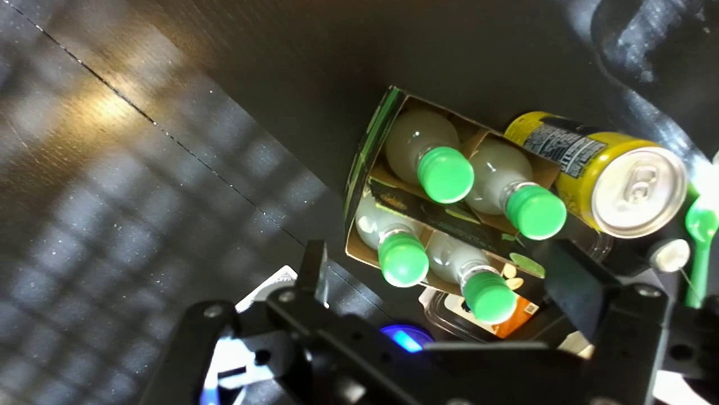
Along the viewing direction, how far away is the spot at pixel (x=649, y=77)? Give it in cm. Round it.
Answer: 36 centimetres
How far away from the viewer does the spot at pixel (x=655, y=334) sit? Give it in cm. Round it.
Answer: 9 centimetres
distance camera the spot at pixel (x=685, y=65)
Give it in cm. Round it.
Answer: 35 centimetres
How far would I have to move to get from the spot at pixel (x=685, y=65) to the spot at pixel (x=80, y=192) in a straight line? Give it in cm. Round it.
Answer: 54 centimetres
